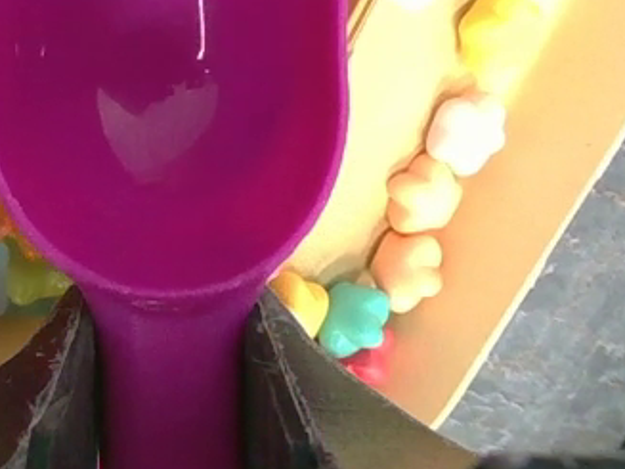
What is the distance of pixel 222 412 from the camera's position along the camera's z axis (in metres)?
0.125

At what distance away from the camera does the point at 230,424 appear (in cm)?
12.5

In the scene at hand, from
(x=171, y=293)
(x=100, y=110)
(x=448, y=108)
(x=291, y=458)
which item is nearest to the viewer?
(x=291, y=458)

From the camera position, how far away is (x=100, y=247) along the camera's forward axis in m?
0.126

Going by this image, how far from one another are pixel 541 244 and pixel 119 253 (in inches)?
5.47

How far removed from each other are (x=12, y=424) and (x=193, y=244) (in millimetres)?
54

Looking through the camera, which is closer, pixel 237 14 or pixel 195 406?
pixel 195 406

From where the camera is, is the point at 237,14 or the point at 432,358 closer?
the point at 237,14

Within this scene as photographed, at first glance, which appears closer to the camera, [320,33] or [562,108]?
[320,33]

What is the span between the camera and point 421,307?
250 mm

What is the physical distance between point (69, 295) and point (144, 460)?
0.094 feet

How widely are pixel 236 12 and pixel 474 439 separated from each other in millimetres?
258

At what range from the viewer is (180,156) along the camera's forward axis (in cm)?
14.5

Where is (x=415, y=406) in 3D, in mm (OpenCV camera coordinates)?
(28, 49, 245)

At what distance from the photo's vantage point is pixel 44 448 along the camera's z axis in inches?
2.95

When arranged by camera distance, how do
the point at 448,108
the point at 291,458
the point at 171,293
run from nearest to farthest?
the point at 291,458
the point at 171,293
the point at 448,108

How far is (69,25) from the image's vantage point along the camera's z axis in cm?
13.9

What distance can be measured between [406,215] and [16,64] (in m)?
0.133

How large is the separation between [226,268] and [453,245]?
13.0 centimetres

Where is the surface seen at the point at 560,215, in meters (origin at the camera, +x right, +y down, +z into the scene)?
(0.064, -0.005, 0.231)

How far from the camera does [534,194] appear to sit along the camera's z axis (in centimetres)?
23.6

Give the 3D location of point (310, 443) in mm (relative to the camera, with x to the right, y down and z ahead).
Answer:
(-1, 20, 80)

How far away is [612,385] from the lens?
41.2 centimetres
